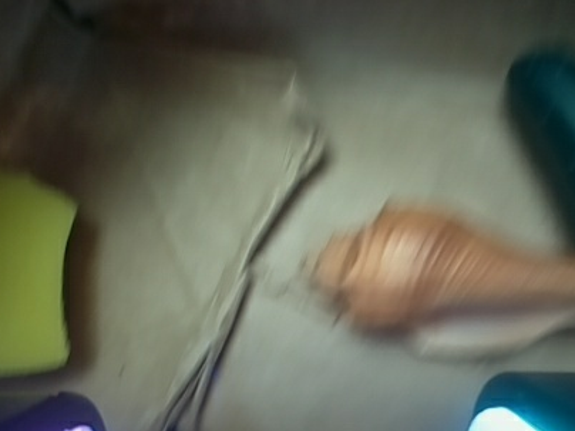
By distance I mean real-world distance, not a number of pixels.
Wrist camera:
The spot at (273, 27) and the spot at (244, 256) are 0.071 m apart.
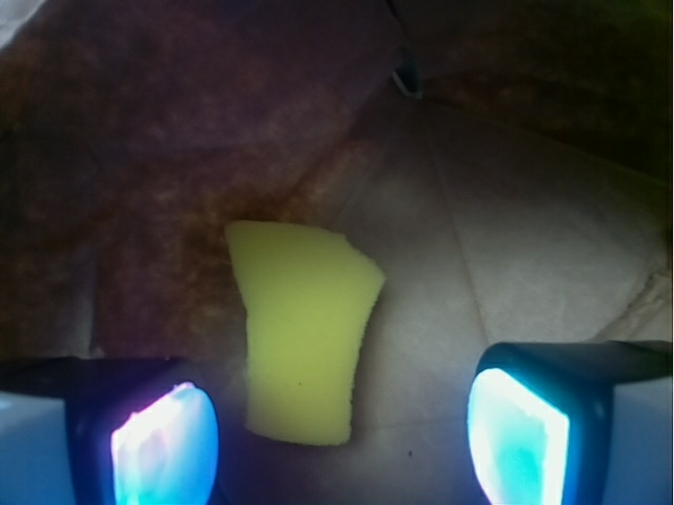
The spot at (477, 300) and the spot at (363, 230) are 0.041 m apart.
